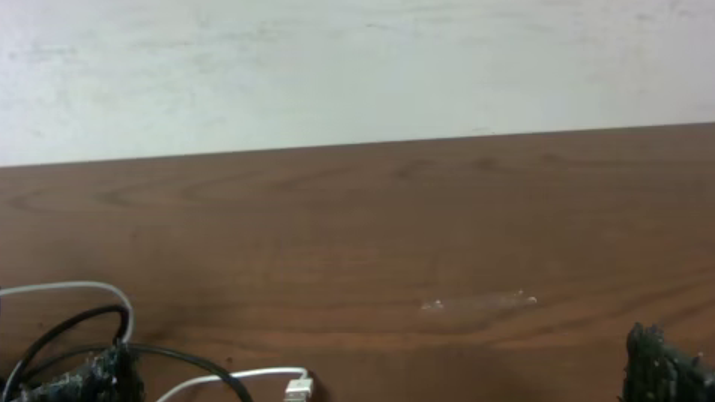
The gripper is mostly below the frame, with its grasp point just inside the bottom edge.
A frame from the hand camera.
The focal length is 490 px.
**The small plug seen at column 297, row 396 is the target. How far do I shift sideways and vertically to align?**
left by 4.7 cm, then down by 15.3 cm

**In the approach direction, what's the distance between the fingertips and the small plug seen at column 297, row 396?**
approx. 15.3 cm

